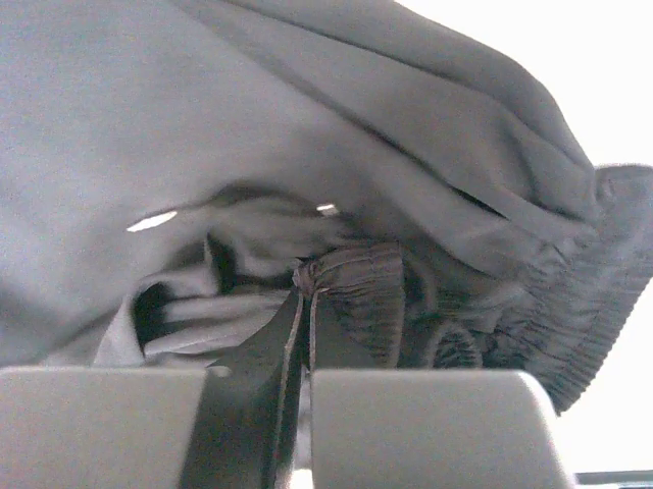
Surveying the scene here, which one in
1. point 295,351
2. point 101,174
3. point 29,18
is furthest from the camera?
point 101,174

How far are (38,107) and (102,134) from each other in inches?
0.77

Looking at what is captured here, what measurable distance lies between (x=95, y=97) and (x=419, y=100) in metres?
0.101

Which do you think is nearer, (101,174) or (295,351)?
(295,351)

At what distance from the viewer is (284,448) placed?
0.069 m

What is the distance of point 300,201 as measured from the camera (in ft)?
0.464

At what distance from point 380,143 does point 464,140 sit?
27mm

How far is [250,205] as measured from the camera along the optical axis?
0.460 feet

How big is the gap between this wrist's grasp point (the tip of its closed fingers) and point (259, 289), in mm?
20

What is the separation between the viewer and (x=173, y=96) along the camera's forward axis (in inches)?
4.87

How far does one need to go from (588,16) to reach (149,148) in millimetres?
134

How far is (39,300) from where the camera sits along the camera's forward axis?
0.164m

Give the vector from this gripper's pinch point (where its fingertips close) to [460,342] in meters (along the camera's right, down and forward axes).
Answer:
(0.059, 0.020, 0.007)

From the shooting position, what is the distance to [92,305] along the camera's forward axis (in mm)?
169

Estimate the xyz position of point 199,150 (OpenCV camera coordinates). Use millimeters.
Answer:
(-42, -33, 132)

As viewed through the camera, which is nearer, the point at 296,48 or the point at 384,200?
the point at 296,48

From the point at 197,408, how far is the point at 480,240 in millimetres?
128

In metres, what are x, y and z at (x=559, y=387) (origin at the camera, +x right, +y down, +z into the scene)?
(0.094, 0.055, 0.159)

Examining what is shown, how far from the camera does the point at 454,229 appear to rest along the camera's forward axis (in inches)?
5.56

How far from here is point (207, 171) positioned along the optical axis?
0.447 ft

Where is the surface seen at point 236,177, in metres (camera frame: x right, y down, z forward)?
(-0.031, -0.025, 0.137)

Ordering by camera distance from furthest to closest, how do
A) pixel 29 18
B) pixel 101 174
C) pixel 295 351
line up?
pixel 101 174
pixel 29 18
pixel 295 351

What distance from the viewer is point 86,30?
113mm

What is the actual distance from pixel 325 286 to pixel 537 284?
8.2cm

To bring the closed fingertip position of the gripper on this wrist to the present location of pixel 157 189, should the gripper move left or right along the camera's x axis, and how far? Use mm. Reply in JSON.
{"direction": "left", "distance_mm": 53}

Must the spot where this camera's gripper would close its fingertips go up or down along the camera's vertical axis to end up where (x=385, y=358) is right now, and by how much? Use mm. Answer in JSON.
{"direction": "down", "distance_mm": 21}
